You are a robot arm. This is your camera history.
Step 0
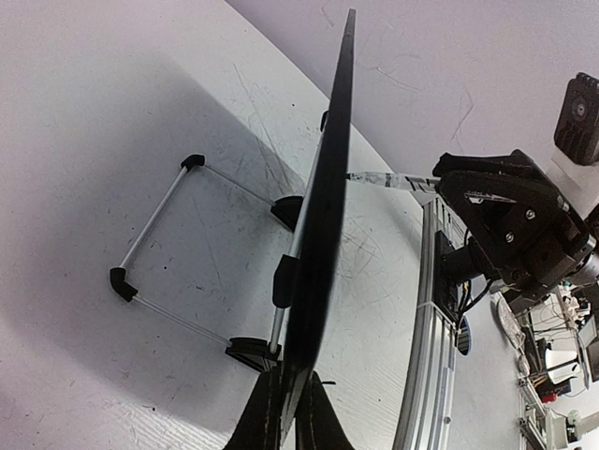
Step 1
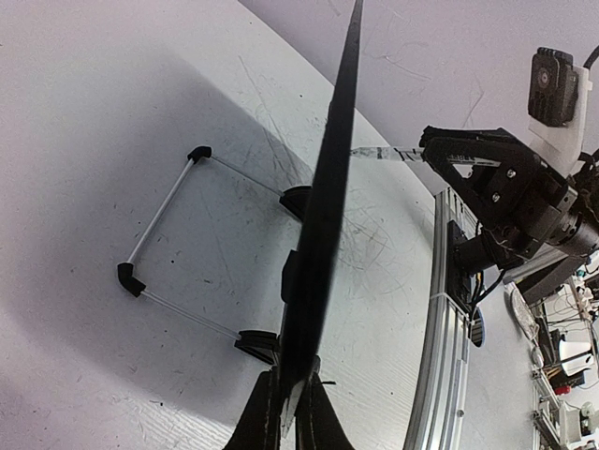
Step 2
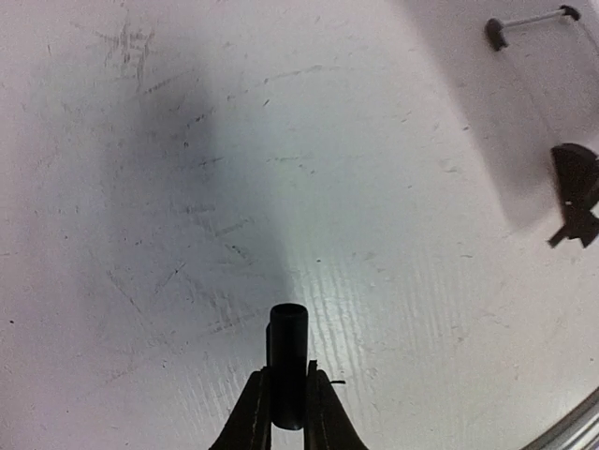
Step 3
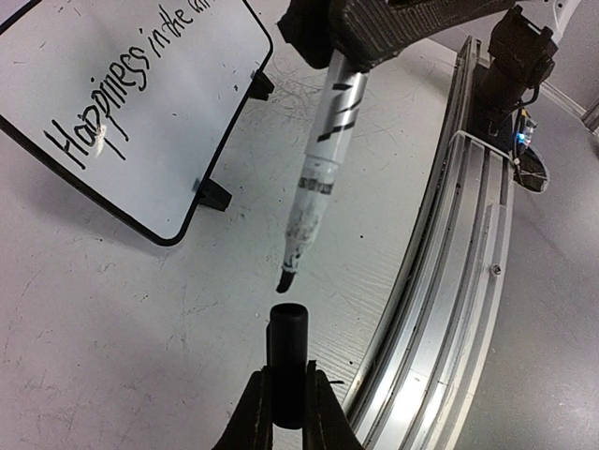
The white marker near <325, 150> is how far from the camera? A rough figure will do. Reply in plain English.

The white marker near <325, 150> has a depth from the camera of 0.07 metres.

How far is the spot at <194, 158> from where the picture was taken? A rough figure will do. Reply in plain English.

Measured from the camera, the spot at <194, 158> is 0.27 metres away.

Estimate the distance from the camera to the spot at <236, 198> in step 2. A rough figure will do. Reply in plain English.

The camera sees the spot at <236, 198> in step 2 at a depth of 0.15 metres.

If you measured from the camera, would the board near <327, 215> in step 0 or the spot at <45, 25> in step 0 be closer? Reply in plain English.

Checking the board near <327, 215> in step 0 against the spot at <45, 25> in step 0, the one with less depth is the board near <327, 215> in step 0.

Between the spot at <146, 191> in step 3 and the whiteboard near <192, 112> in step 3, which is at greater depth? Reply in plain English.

In terms of distance to the camera, between the spot at <146, 191> in step 3 and the whiteboard near <192, 112> in step 3 the larger belongs to the whiteboard near <192, 112> in step 3.

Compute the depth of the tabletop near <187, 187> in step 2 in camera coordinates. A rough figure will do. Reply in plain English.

The estimated depth of the tabletop near <187, 187> in step 2 from the camera is 0.15 metres.

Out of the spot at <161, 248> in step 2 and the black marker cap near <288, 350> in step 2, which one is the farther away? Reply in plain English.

Of the spot at <161, 248> in step 2 and the black marker cap near <288, 350> in step 2, the one with the larger depth is the spot at <161, 248> in step 2.

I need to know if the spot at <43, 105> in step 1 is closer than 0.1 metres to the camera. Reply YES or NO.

NO

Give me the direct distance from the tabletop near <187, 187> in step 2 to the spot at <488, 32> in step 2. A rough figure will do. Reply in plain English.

The vector from the tabletop near <187, 187> in step 2 to the spot at <488, 32> in step 2 has a length of 0.22 metres.

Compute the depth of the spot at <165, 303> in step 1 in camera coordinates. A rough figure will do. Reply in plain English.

The depth of the spot at <165, 303> in step 1 is 0.21 metres.

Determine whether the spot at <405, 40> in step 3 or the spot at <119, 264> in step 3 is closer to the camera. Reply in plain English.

Looking at the spot at <405, 40> in step 3 and the spot at <119, 264> in step 3, what sits nearer the lens is the spot at <405, 40> in step 3.

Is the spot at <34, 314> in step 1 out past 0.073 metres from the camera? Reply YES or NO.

YES

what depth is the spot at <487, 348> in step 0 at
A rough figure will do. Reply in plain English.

Seen from the camera, the spot at <487, 348> in step 0 lies at a depth of 0.55 metres.

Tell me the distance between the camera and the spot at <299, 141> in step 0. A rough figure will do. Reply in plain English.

The spot at <299, 141> in step 0 has a depth from the camera of 0.44 metres.

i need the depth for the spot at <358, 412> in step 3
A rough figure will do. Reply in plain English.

The z-distance from the camera to the spot at <358, 412> in step 3 is 0.21 metres.

